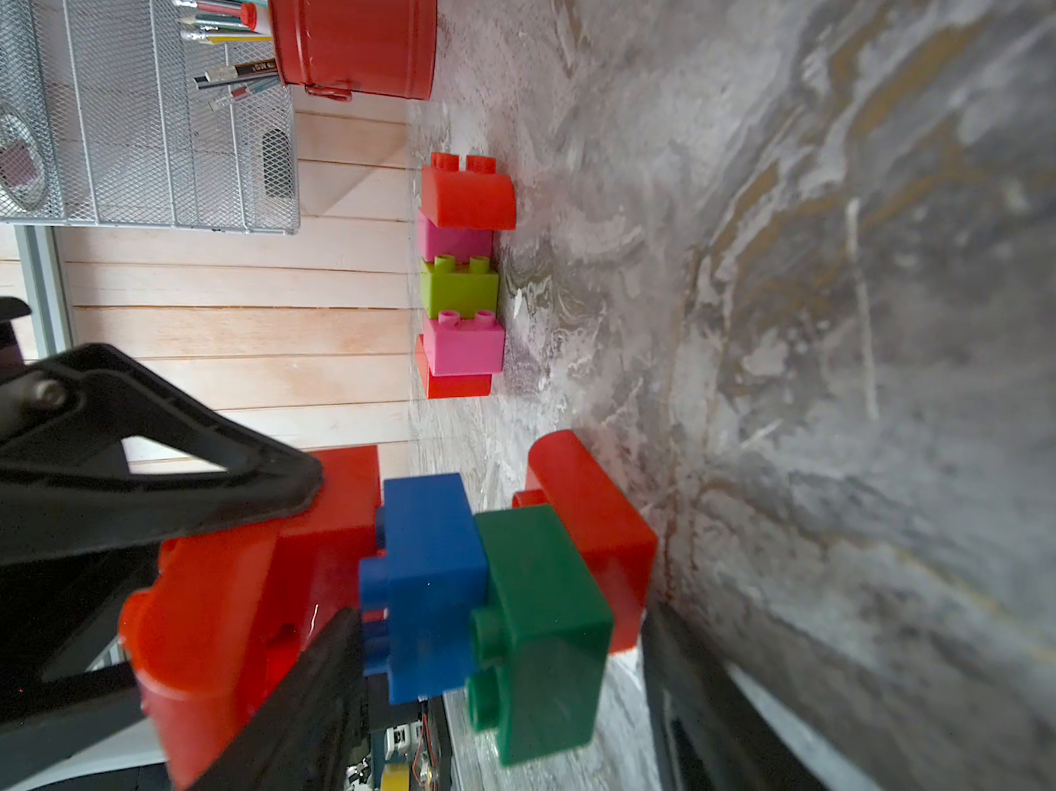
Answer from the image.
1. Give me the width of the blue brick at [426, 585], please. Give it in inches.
0.9
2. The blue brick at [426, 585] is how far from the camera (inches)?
3.2
